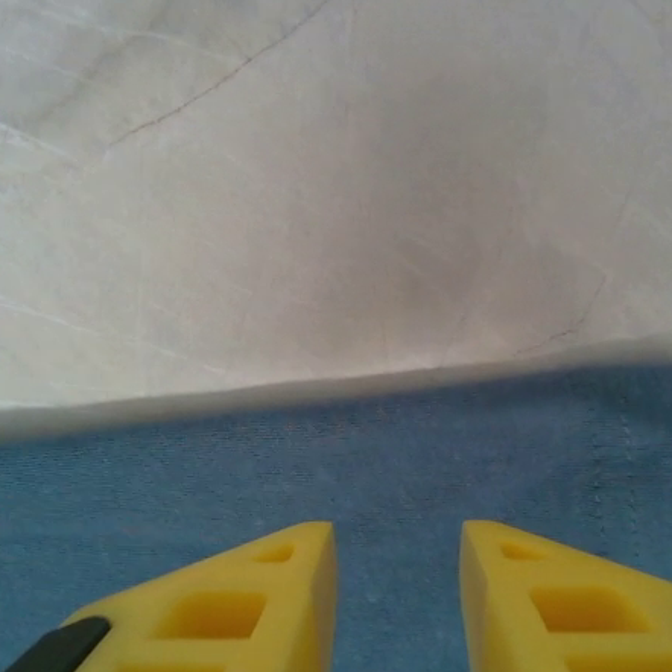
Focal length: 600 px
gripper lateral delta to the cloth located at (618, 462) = 44 millimeters right
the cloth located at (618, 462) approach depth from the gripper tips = 26 millimeters
